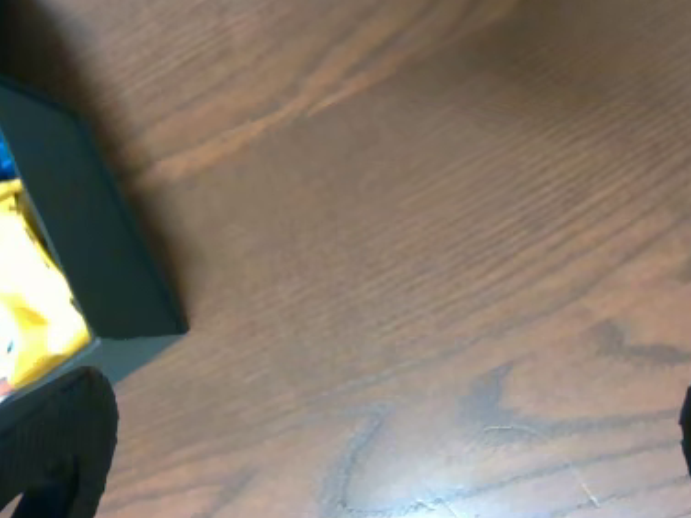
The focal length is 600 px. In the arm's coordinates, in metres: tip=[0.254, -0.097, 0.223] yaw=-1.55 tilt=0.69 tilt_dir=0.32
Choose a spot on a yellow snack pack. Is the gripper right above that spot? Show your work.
Yellow snack pack: pixel (39, 326)
Spot straight below the gripper: (495, 356)
Gap right in the picture ≈ -0.228 m
Gap up in the picture ≈ 0.013 m
Picture right, in the arm's axes = (cos(yaw), sin(yaw)) = (cos(-1.55), sin(-1.55)) = (0.021, -1.000)
Picture up, in the arm's axes = (-sin(yaw), cos(yaw)) = (1.000, 0.021)
Move = gap right × picture right + gap up × picture up = -0.228 × (0.021, -1.000) + 0.013 × (1.000, 0.021) = (0.008, 0.228) m
Goal = tip + move = (0.254, -0.097) + (0.008, 0.228) = (0.262, 0.131) m
Length of the move = √(0.008² + 0.228²) = 0.228 m
Lined up (within 0.02 m)? 0.228 ≥ 0.02, so no
